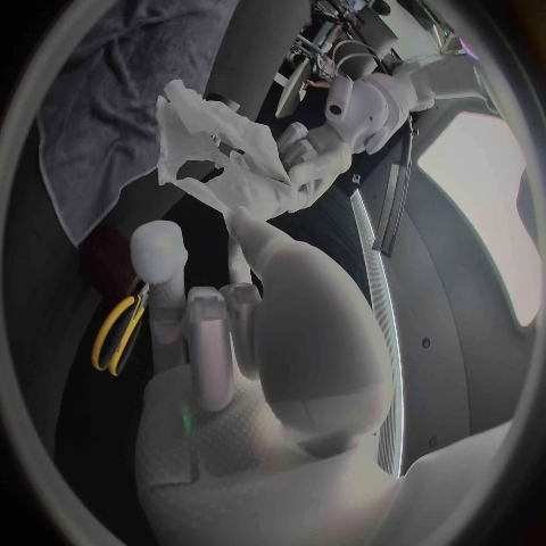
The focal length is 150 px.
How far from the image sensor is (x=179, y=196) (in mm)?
357

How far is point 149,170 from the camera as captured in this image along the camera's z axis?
0.660ft

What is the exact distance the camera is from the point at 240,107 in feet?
1.185

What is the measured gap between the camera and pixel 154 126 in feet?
0.511

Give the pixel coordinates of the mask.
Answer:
(217, 154)
